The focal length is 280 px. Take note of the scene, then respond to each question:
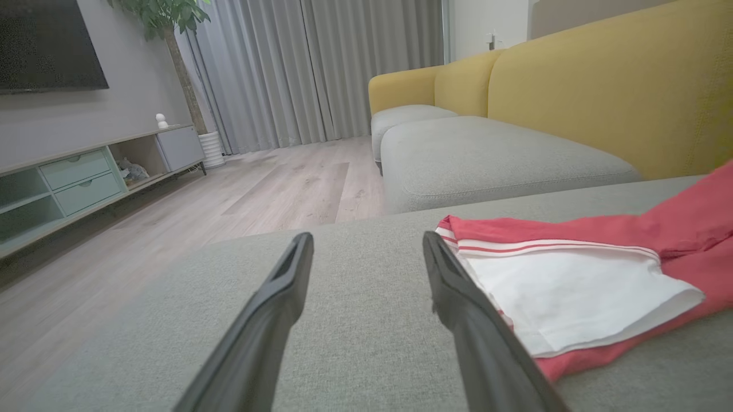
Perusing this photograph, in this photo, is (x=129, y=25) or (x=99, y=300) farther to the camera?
(x=129, y=25)

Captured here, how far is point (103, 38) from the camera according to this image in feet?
6.80

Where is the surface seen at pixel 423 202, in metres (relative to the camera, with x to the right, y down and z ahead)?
(0.126, -0.034, 0.615)

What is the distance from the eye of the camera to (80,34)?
180.4 cm

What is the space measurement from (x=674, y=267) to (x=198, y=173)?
3.31 m

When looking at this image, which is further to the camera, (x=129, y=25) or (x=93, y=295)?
(x=129, y=25)

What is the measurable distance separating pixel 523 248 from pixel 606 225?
10.2 centimetres

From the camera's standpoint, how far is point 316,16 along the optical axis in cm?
308.3

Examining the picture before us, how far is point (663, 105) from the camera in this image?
0.57m

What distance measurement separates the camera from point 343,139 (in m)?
3.50

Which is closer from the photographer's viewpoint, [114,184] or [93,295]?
[93,295]

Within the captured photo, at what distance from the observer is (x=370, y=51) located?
10.565 feet

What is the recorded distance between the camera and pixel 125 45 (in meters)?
2.28

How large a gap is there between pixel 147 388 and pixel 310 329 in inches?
5.38

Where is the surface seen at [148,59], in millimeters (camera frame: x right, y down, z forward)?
(-2045, -1493, 2537)

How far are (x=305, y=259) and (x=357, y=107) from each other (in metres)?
3.65

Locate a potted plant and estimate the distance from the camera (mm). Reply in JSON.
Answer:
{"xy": [182, 79], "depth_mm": 2705}

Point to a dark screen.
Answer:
(46, 45)

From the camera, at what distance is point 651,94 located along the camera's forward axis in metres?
0.59

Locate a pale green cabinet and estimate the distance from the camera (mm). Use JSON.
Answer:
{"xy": [74, 172], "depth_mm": 1500}
